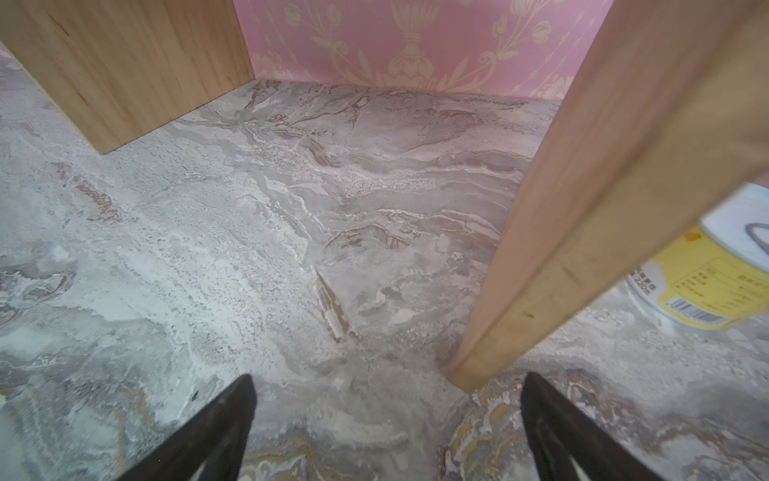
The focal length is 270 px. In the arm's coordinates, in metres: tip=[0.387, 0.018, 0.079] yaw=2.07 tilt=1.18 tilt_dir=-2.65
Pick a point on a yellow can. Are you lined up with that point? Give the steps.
Yellow can: pixel (707, 287)
Going straight down, the gripper lands at: (380, 422)
Error right in the picture: about 0.200 m
Error up in the picture: about 0.061 m
Picture right, in the arm's axes = (cos(yaw), sin(yaw)) = (cos(2.07), sin(2.07)) = (-0.479, 0.878)
Picture up, in the arm's axes = (-sin(yaw), cos(yaw)) = (-0.878, -0.479)
Move = error right * picture right + error up * picture up = 0.200 * (-0.479, 0.878) + 0.061 * (-0.878, -0.479) = (-0.149, 0.146) m
Goal = tip + move = (0.387, 0.018) + (-0.149, 0.146) = (0.238, 0.164) m
Distance to move = sqrt((-0.149)^2 + 0.146^2) = 0.209 m
Lined up (within 0.02 m)? 0.209 >= 0.02, so no
